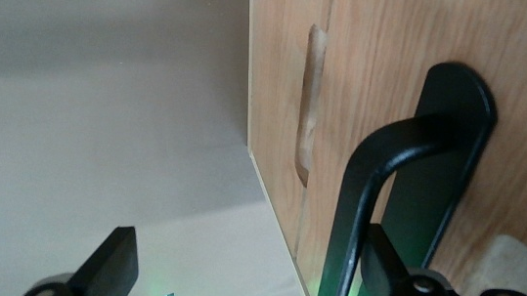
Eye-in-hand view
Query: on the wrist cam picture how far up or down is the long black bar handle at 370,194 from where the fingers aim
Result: up: 2.5 cm
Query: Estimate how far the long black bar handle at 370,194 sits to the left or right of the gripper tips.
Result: right: 4.3 cm
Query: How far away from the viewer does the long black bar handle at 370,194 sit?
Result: approx. 12.3 cm
